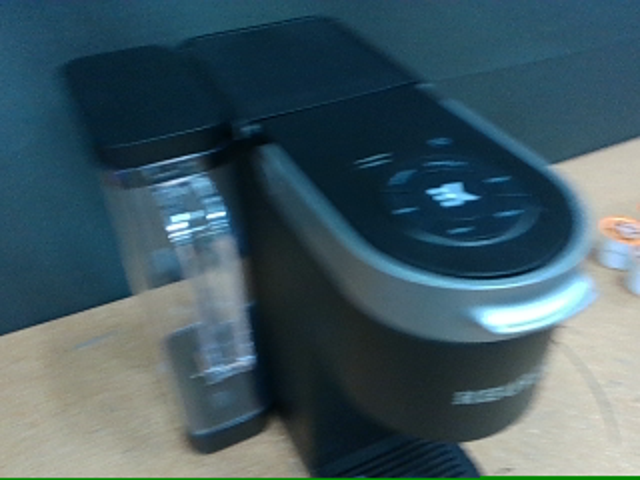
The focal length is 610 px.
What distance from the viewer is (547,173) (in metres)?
0.299

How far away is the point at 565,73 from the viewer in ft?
2.366

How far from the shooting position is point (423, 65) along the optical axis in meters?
0.621

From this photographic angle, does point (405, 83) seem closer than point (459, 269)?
No

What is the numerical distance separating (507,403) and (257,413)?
0.276 meters

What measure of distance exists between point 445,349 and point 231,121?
17.6cm

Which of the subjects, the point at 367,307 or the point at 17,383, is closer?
the point at 367,307

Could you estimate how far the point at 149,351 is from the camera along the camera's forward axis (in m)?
0.604

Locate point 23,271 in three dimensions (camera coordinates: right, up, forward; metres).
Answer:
(-0.295, -0.030, 0.593)

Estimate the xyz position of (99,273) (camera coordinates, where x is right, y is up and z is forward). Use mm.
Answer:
(-237, -34, 632)

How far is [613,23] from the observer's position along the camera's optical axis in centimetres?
70.3

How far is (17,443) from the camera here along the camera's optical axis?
0.527 m

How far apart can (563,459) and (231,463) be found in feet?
0.911

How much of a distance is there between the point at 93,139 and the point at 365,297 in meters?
0.170

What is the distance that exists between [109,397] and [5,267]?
0.521 feet

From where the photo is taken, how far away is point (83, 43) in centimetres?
48.8

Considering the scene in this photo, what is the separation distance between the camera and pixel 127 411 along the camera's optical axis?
55.2cm

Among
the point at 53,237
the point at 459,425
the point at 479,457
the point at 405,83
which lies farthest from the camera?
the point at 53,237

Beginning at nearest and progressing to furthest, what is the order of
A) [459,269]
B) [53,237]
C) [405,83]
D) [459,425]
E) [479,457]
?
[459,269] < [459,425] < [405,83] < [479,457] < [53,237]

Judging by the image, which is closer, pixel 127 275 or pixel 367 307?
pixel 367 307

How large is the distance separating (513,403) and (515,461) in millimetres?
248

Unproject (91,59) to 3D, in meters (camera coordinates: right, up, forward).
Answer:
(-0.154, 0.116, 0.398)

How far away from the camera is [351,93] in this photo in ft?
1.197
